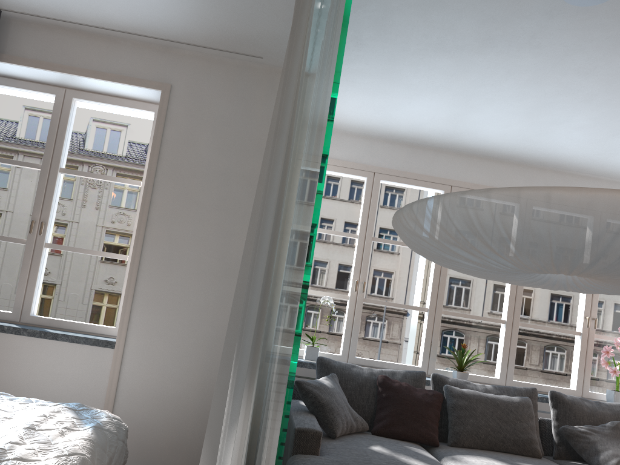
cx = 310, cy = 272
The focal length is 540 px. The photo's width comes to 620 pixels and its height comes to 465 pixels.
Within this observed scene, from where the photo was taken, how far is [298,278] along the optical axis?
2.62 feet

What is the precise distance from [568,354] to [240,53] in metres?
51.5

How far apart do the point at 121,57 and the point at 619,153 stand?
3779 millimetres

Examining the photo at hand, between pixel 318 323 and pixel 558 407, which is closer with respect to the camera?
pixel 558 407

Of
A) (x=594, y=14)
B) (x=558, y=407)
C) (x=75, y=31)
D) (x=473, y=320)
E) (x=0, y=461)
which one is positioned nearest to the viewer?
(x=0, y=461)

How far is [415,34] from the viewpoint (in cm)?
298

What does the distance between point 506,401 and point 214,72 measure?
305 cm

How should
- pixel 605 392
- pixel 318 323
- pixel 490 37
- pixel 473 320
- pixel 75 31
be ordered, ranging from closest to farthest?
pixel 490 37, pixel 75 31, pixel 605 392, pixel 473 320, pixel 318 323

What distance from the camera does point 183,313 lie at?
11.4 ft

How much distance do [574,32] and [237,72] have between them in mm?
2049

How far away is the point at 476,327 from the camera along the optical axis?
5222 centimetres

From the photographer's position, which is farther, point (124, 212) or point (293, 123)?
point (124, 212)

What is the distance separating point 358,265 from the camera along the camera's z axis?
4547 millimetres

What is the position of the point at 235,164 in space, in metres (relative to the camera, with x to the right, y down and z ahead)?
(-0.49, -0.72, 3.57)

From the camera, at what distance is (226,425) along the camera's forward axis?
1.71m

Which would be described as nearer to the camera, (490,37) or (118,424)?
(118,424)

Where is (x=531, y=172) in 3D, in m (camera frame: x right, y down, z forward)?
(1.96, -0.89, 4.75)

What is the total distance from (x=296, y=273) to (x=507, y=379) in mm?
4178

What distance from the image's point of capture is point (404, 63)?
3325 millimetres

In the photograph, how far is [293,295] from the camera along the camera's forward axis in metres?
0.85

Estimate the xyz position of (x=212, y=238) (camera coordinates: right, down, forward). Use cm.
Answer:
(-64, -22, 352)

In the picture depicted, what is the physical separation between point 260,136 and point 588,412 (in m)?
3.10

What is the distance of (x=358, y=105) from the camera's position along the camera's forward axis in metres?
4.04
